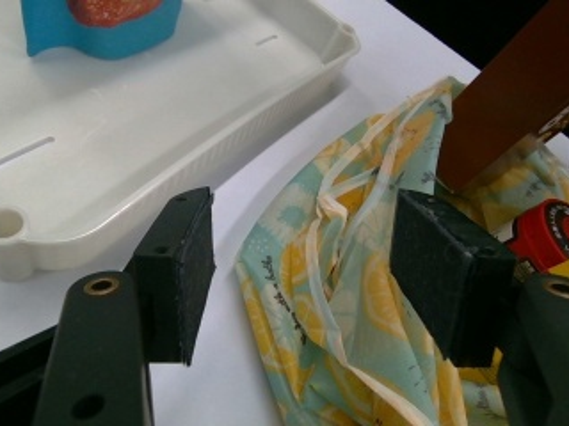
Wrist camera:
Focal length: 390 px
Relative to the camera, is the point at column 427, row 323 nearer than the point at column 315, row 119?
Yes

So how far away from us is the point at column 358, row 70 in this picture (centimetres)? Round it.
About 39 centimetres

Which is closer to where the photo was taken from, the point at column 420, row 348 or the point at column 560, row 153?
The point at column 420, row 348

